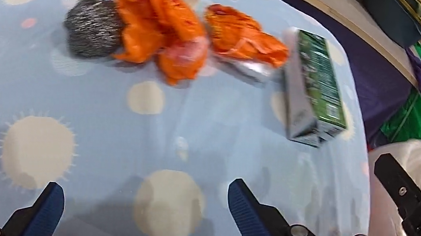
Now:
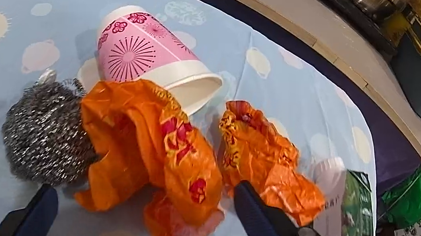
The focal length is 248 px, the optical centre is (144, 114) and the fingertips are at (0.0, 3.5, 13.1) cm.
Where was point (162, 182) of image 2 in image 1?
[167, 25]
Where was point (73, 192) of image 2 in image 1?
[113, 56]
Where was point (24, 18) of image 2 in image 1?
out of view
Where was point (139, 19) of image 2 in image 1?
out of view
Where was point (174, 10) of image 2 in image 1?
out of view
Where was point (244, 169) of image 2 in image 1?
[224, 35]
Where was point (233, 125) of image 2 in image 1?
[213, 16]
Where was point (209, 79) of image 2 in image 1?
out of view
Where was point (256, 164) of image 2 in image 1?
[232, 31]
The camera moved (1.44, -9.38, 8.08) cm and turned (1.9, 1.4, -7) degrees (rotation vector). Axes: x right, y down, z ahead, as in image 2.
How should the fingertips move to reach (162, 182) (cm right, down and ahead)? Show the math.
Same point in image 1: (167, 25)
Lens distortion: too large to triangulate
Estimated depth ≈ 10.3 cm
Right of the camera = (x − centre x) × depth / focal length = (162 − 144) × 10.3 / 248 = 0.7 cm
Down from the camera = (y − centre y) × depth / focal length = (182 − 114) × 10.3 / 248 = 2.8 cm
From the fingertips = (right, down, depth) − fingertips = (0.7, 2.8, 10.3) − (0.0, 3.5, 13.1) = (0.7, -0.7, -2.8) cm
Between the fingers? maybe
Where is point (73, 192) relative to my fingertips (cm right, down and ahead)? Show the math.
Same point in image 1: (113, 56)
Lens distortion: small
Without the rotation = (113, 56) rotated by (-1.9, -1.4, 7) degrees = (114, 61)
Parallax in y = 61 − 192 = -131 px
Pixels from centre = 61 − 114 = -53 px
Depth = (focal length × move down − pixels from centre × move ahead) / parallax = (248 × (-9.38) − (-53) × 8.08) / (-131) = (-2326.24 − (-428.24)) / (-131) = -1898 / (-131) = 14.5 cm
Right of the camera ≈ -4.4 cm
Down from the camera ≈ 4.8 cm
From the fingertips = (right, down, depth) − fingertips = (-4.4, 4.8, 14.5) − (0.0, 3.5, 13.1) = (-4.4, 1.3, 1.4) cm
Between the fingers? maybe
